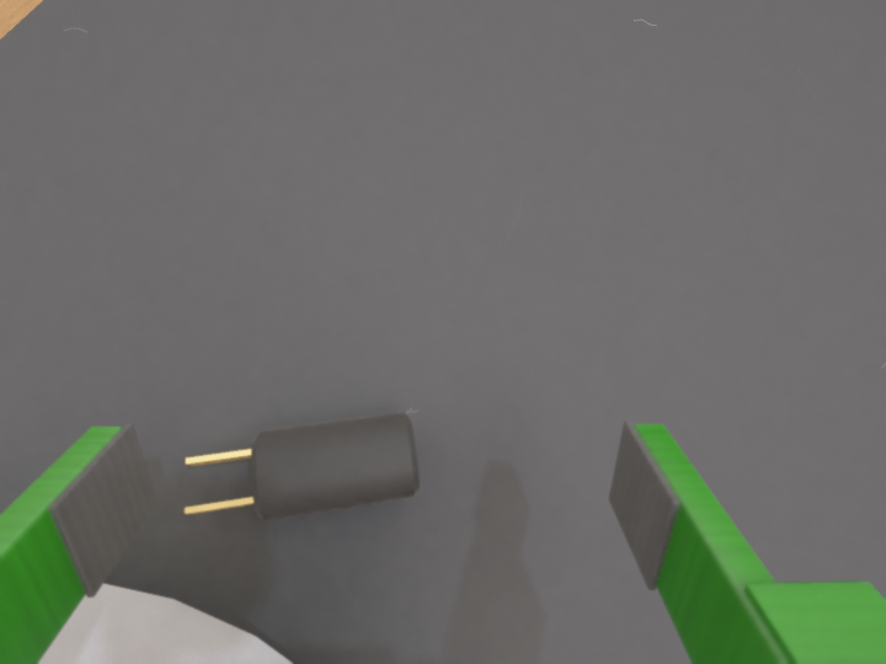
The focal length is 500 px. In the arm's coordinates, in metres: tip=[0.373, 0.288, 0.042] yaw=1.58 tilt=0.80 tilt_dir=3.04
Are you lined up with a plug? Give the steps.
Plug: pixel (325, 466)
Where the gripper would land, going straight down: (381, 473)
Error right in the picture ≈ -0.015 m
Error up in the picture ≈ 0.002 m
Picture right, in the arm's axes = (cos(yaw), sin(yaw)) = (cos(1.58), sin(1.58)) = (-0.009, 1.000)
Picture up, in the arm's axes = (-sin(yaw), cos(yaw)) = (-1.000, -0.009)
Move = error right × picture right + error up × picture up = -0.015 × (-0.009, 1.000) + 0.002 × (-1.000, -0.009) = (-0.002, -0.015) m
Target = tip + move = (0.373, 0.288) + (-0.002, -0.015) = (0.371, 0.273) m
Length of the move = √((-0.002)² + (-0.015)²) = 0.015 m
Lined up (within 0.02 m)? 0.015 < 0.02, so yes
